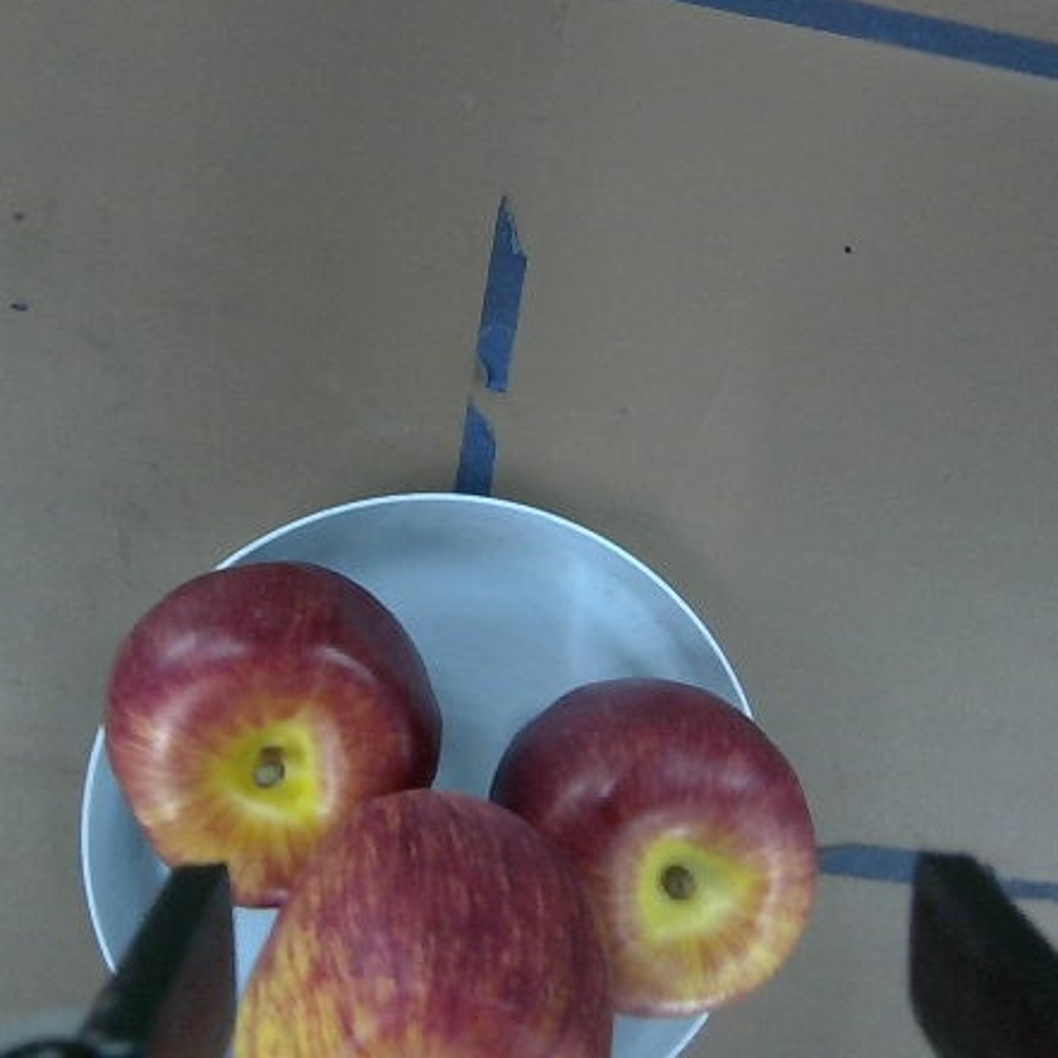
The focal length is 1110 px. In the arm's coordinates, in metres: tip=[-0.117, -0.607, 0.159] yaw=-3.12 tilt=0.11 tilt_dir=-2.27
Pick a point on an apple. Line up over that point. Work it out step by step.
Apple: pixel (587, 984)
Where the gripper would land: (491, 689)
Error right in the picture ≈ 0.009 m
Error up in the picture ≈ -0.032 m
Picture right, in the arm's axes = (cos(yaw), sin(yaw)) = (cos(-3.12), sin(-3.12)) = (-1.000, -0.022)
Picture up, in the arm's axes = (-sin(yaw), cos(yaw)) = (0.022, -1.000)
Move = error right × picture right + error up × picture up = 0.009 × (-1.000, -0.022) + (-0.032) × (0.022, -1.000) = (-0.010, 0.032) m
Goal = tip + move = (-0.117, -0.607) + (-0.010, 0.032) = (-0.127, -0.575) m
Length of the move = √((-0.010)² + 0.032²) = 0.034 m
Lined up to begin with (within 0.02 m)? 0.034 ≥ 0.02, so no
